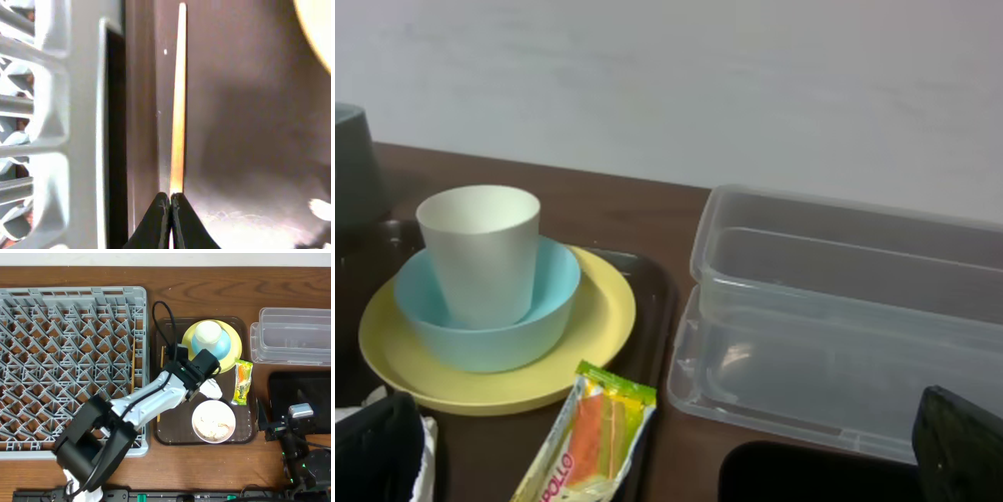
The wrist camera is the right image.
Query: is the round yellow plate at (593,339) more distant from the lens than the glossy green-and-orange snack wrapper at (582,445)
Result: Yes.
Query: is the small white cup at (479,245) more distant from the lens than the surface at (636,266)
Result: No.
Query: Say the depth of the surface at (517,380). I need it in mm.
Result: 311 mm.
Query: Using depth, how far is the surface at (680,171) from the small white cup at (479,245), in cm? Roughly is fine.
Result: 35 cm.
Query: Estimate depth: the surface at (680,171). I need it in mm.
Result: 602 mm.
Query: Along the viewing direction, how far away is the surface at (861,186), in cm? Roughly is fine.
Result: 58 cm.
